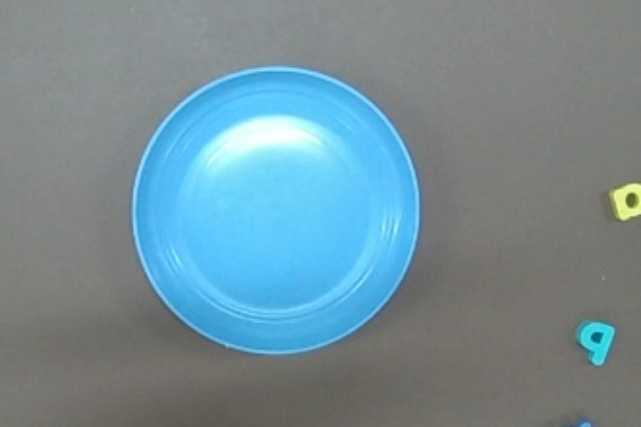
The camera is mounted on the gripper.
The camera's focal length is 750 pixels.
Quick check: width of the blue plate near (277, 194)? 19.7 cm.
